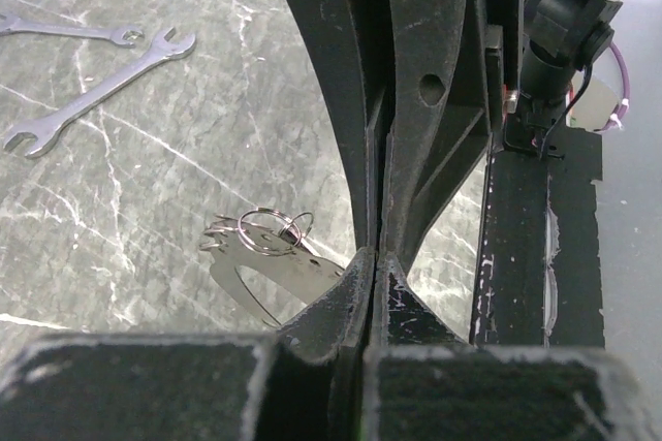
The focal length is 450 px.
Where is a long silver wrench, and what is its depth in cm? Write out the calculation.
Pixel: (41, 128)
Opposite edges: (32, 137), (193, 34)
Apparent size = sqrt((193 - 32)^2 + (137 - 34)^2) = 191 px
Actual size: about 20.4 cm
Depth = focal length * actual size / apparent size = 450 * 20.4 / 191 = 48.1 cm
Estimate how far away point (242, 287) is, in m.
0.392
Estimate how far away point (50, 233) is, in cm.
39.9
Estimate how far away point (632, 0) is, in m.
0.653
